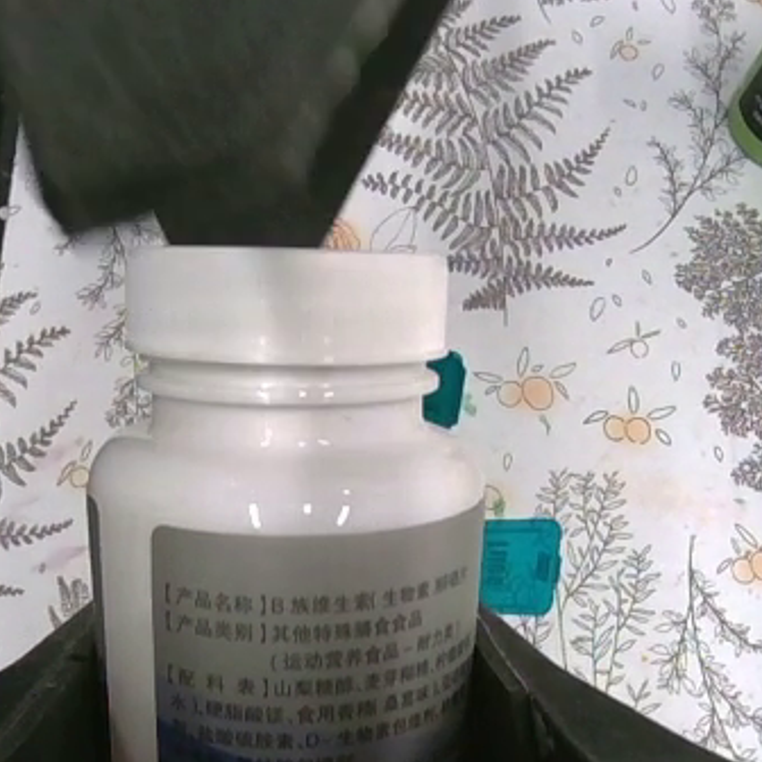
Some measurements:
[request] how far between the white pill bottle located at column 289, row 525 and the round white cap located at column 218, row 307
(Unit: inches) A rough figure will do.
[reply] 1
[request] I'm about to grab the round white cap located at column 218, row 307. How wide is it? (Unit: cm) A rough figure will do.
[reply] 1
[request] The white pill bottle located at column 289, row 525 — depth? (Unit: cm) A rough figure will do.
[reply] 9
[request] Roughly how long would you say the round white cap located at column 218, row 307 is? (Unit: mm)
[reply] 36
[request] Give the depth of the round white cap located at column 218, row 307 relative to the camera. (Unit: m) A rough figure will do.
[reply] 0.09
